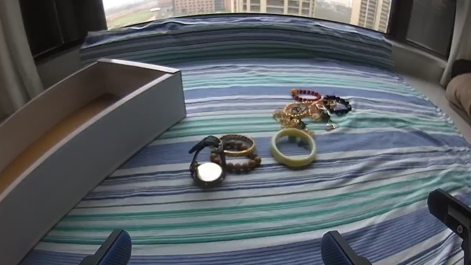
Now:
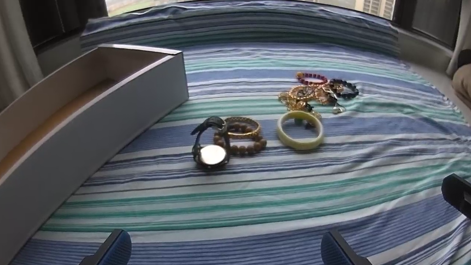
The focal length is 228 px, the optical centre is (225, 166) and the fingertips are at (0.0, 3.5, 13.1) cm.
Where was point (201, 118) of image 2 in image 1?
[198, 135]
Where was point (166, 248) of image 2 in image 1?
[165, 260]
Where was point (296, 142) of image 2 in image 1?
[289, 159]
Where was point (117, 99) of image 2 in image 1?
[117, 118]
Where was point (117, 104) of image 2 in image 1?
[116, 122]
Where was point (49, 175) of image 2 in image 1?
[51, 189]
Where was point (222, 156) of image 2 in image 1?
[218, 173]
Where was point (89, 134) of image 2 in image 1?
[90, 151]
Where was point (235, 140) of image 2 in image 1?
[231, 158]
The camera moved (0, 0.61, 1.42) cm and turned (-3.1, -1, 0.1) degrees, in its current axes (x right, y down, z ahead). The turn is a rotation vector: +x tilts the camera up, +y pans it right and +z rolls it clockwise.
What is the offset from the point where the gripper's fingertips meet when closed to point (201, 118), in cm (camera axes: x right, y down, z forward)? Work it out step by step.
Match in image 1: (198, 135)
Lens distortion: small
Without the rotation = (198, 135) rotated by (3.1, 1, -0.1) degrees = (202, 122)
Parallax in y = 122 - 118 = 4 px, too small to triangulate
Depth ≈ 37.1 cm
Right of the camera ≈ -3.9 cm
Down from the camera ≈ -8.0 cm
From the fingertips = (right, down, depth) - fingertips = (-3.9, -8.0, 37.1) - (0.0, 3.5, 13.1) = (-3.9, -11.5, 24.0) cm
Between the fingers? no
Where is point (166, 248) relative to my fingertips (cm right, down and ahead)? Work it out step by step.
Match in image 1: (165, 260)
Lens distortion: too large to triangulate
Depth ≈ 22.6 cm
Right of the camera ≈ -6.2 cm
Down from the camera ≈ 8.7 cm
From the fingertips = (right, down, depth) - fingertips = (-6.2, 8.7, 22.6) - (0.0, 3.5, 13.1) = (-6.2, 5.2, 9.5) cm
Between the fingers? no
